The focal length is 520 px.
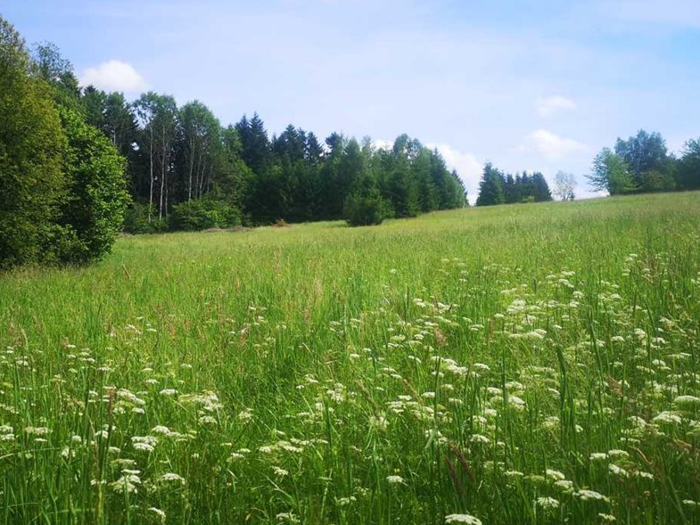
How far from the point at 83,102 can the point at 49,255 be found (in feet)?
134

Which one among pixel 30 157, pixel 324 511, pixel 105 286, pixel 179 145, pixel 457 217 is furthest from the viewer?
pixel 179 145

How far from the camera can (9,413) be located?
3.57m

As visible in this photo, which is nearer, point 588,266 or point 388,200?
point 588,266

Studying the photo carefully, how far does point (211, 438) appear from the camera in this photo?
9.77ft

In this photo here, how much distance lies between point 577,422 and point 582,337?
1527 mm

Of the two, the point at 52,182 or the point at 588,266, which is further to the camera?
the point at 52,182

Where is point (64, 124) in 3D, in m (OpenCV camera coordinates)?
(-9.48, -4.59, 16.80)

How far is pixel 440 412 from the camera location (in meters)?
2.94

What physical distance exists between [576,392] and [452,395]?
2.51ft

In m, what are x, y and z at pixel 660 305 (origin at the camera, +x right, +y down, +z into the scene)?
(3.03, 0.41, 5.17)

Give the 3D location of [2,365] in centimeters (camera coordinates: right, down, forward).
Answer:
(-314, 93, 466)

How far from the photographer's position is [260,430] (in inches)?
141

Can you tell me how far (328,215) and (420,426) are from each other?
6068cm

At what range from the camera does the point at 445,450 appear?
8.34ft

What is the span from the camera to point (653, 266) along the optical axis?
574 cm

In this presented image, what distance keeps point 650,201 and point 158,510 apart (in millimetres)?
32783

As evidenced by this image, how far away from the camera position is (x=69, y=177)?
50.3ft

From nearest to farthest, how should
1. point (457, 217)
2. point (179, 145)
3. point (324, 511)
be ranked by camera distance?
point (324, 511)
point (457, 217)
point (179, 145)

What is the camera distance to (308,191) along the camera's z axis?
62954 mm

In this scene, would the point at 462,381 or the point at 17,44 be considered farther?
the point at 17,44

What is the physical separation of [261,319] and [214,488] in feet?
11.1

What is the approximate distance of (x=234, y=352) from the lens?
5070 millimetres
